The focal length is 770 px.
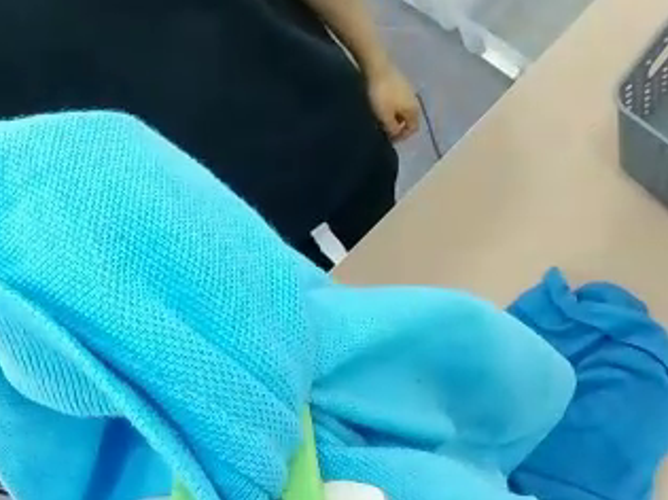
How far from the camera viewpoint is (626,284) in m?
0.707

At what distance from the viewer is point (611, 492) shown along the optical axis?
613mm

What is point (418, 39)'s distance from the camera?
1.907m

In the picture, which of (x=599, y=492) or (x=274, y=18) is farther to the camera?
(x=274, y=18)

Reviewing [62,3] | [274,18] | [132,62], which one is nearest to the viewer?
[62,3]

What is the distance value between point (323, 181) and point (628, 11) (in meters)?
0.406

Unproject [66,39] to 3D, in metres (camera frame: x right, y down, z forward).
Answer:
(-0.206, -0.164, 0.555)

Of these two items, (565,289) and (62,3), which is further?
(565,289)

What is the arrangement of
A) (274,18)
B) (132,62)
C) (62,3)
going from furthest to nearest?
(274,18) → (132,62) → (62,3)

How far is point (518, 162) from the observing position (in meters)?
0.780

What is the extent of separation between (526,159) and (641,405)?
281mm

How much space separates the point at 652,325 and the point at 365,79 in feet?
1.403

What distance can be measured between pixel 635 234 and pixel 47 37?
1.858 ft

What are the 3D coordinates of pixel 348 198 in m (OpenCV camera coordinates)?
(0.019, -0.064, 0.954)

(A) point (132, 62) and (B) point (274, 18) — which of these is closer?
(A) point (132, 62)

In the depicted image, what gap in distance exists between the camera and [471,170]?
31.14 inches

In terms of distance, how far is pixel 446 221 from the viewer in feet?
2.557

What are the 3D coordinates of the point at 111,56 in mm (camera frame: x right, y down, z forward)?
(-178, -157, 587)

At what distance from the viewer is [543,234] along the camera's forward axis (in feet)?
2.453

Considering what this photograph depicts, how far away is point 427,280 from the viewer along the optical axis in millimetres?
764

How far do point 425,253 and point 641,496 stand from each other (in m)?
0.321

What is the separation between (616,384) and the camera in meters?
0.644

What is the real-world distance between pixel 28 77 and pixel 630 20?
0.638m
